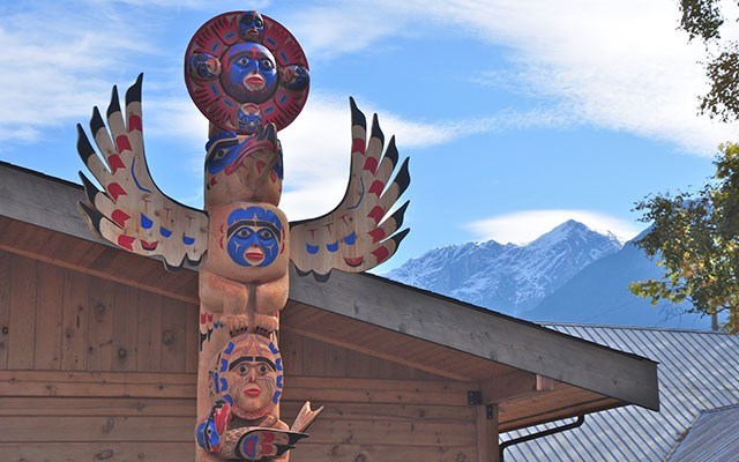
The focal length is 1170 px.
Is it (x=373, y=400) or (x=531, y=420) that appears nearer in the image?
(x=373, y=400)

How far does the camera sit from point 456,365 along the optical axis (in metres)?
10.1

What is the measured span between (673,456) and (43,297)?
13143 mm

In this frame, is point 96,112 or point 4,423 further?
point 4,423

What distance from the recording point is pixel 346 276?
9219 mm

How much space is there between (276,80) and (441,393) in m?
3.80

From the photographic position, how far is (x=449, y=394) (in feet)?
34.1

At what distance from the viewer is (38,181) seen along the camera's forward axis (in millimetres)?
8523

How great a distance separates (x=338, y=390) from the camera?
10.0 meters

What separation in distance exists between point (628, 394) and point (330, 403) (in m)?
2.51

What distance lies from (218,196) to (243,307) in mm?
743

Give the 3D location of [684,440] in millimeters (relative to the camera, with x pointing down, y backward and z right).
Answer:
(3575, -20016, 5367)

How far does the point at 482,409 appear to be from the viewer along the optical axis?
1037 cm

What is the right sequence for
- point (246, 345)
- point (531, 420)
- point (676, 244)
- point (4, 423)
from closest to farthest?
1. point (246, 345)
2. point (4, 423)
3. point (531, 420)
4. point (676, 244)

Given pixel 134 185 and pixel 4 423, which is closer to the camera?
pixel 134 185

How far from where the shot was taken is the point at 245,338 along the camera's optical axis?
708 centimetres

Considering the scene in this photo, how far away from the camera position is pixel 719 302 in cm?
1914

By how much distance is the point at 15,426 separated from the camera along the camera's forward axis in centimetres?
902

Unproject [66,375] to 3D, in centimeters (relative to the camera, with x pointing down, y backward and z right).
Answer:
(114, -921, -238)

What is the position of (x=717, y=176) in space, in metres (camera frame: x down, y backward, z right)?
(-0.88, -18.78, 5.57)

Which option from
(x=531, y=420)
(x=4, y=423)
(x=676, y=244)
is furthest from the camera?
(x=676, y=244)

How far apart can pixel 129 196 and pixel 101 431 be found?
280cm

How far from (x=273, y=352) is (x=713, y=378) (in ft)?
54.2
